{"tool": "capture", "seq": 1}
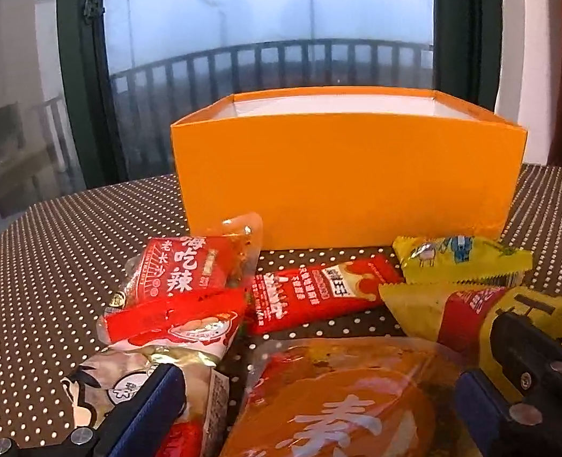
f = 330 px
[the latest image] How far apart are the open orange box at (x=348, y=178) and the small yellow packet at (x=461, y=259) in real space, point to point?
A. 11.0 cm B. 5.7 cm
A
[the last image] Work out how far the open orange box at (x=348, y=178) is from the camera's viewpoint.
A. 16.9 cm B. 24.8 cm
B
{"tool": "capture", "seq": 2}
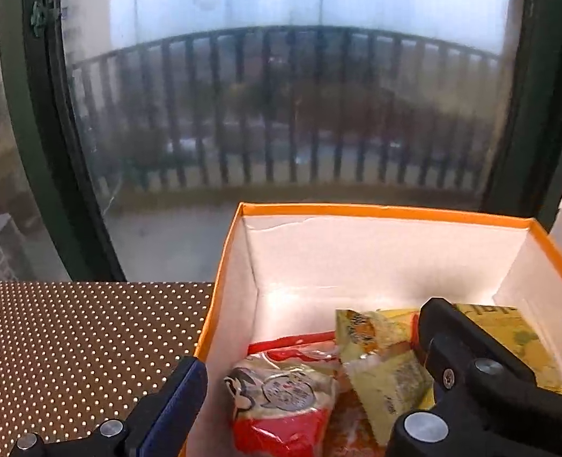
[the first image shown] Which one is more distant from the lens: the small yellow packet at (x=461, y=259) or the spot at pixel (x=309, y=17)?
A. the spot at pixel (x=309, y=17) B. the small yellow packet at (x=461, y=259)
A
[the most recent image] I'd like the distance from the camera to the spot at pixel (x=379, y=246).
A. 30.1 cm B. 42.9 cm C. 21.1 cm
A
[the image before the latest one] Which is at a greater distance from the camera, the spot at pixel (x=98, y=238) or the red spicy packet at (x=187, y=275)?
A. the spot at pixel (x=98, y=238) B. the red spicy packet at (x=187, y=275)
A
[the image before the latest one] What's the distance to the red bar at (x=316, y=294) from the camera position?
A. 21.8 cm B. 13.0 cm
A
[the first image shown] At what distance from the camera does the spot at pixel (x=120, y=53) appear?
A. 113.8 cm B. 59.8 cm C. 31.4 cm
B
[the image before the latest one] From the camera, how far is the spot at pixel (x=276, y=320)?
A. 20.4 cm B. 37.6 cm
A
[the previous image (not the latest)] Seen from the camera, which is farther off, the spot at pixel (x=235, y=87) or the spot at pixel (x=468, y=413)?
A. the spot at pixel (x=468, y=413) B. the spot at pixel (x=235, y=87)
B
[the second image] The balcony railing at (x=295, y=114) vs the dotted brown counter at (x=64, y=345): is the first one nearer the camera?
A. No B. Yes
A
